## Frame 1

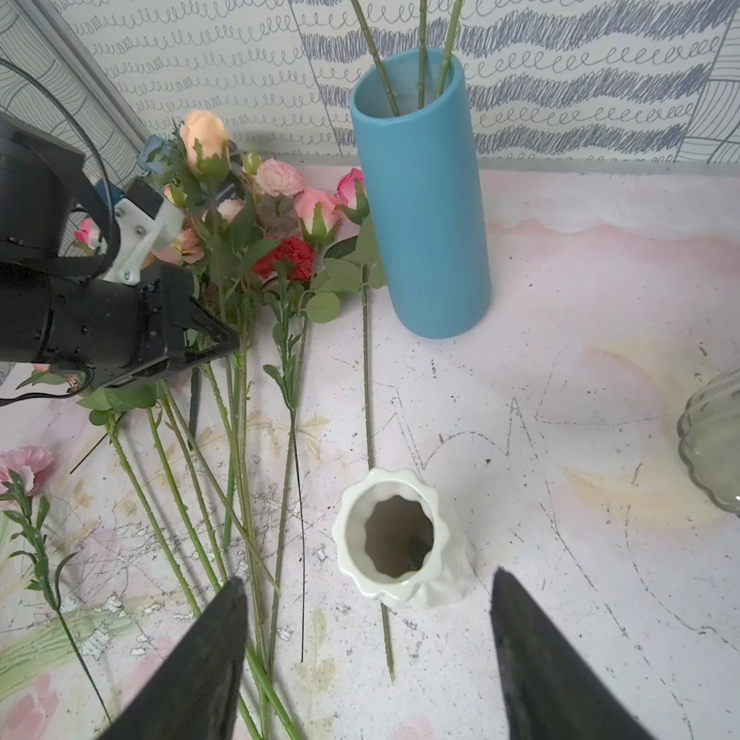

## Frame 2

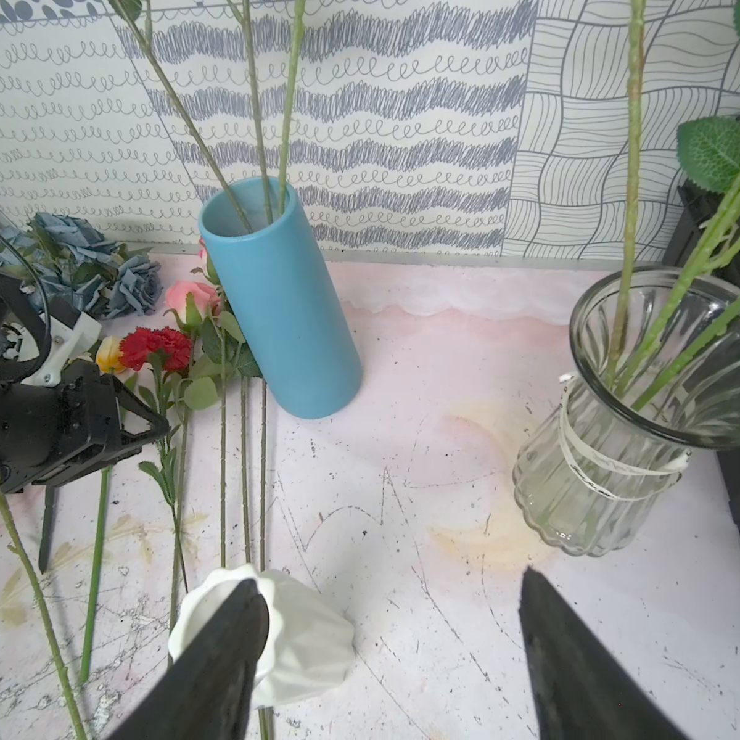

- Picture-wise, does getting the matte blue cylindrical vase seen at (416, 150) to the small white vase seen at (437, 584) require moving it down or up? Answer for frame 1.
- down
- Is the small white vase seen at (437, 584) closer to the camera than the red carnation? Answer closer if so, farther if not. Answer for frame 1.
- closer
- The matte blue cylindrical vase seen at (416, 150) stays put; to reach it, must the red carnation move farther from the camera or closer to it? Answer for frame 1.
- closer
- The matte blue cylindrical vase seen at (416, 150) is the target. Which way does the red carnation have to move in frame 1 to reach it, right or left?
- right
